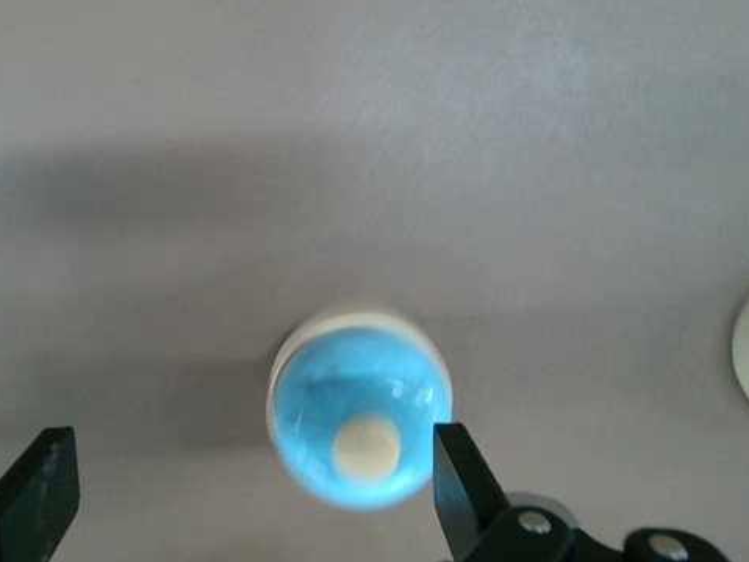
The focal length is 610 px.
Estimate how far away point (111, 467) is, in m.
0.226
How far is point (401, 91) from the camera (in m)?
0.210
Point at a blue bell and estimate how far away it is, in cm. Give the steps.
Location: (357, 421)
Edge pixels: (359, 312), (359, 509)
Apparent size = 509 - 312 = 197 px
Actual size ~ 6.4 cm
Distance from the camera = focal length * actual size / apparent size = 610 * 6.4 / 197 = 19.8 cm
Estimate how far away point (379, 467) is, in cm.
18.1
